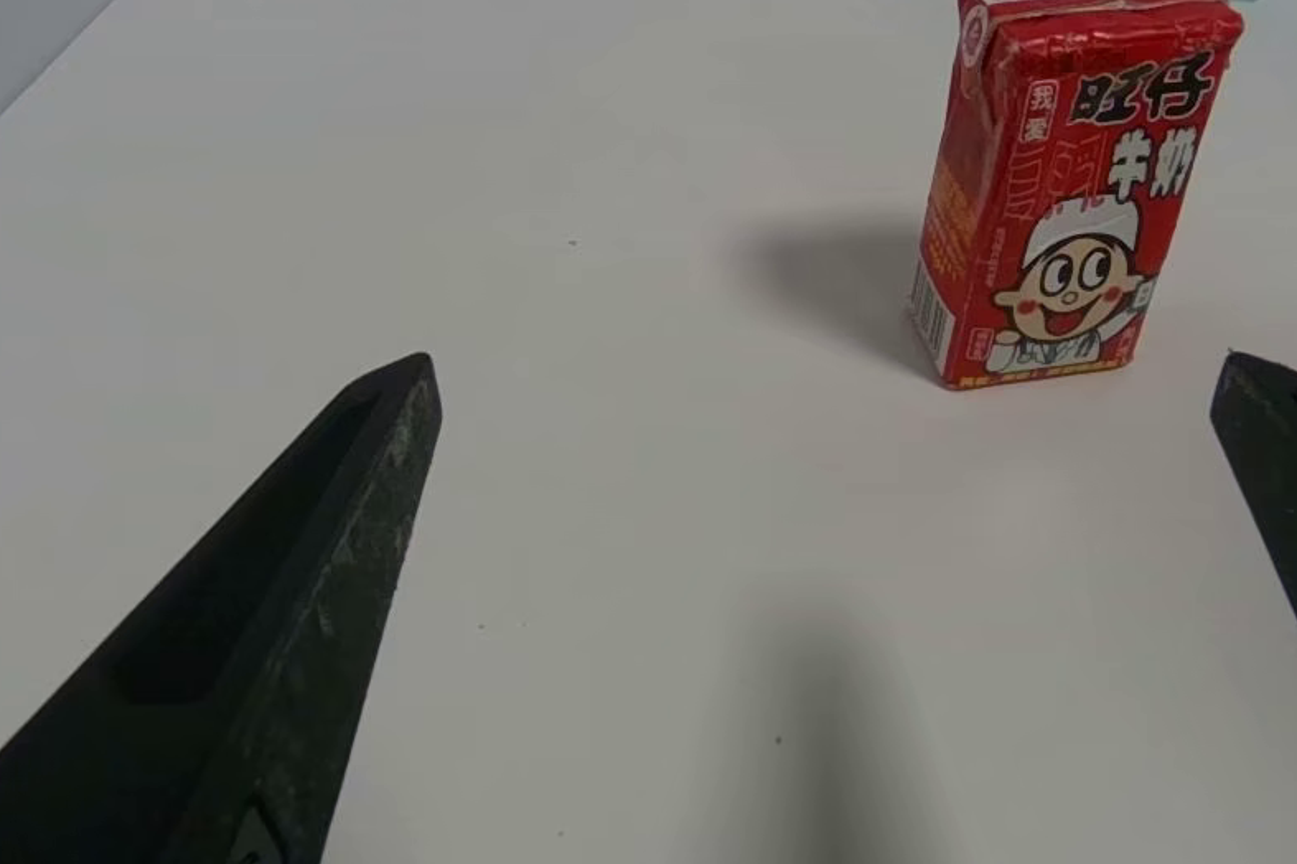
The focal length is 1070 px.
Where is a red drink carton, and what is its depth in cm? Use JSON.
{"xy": [1095, 50], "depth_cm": 19.3}
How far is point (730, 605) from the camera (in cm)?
20.9
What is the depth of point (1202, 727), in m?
0.191
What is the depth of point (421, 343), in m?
0.262
